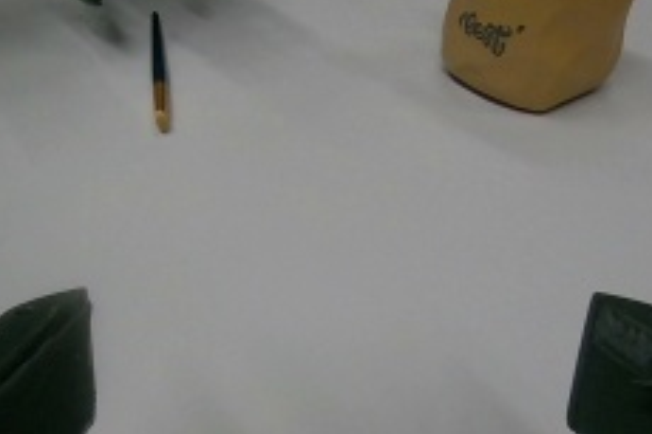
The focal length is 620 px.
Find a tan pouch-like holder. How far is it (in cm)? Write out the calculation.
Position in the image: (537, 7)
Opposite edges: (443, 34), (622, 34)
Apparent span = 622 - 443 = 179 px
Actual span ≈ 8.1 cm
Depth = focal length × actual span / apparent span = 620 × 8.1 / 179 = 28.1 cm
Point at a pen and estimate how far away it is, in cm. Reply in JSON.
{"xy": [157, 32], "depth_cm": 38.2}
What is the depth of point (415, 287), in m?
0.219
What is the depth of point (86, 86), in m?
0.350
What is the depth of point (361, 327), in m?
0.207
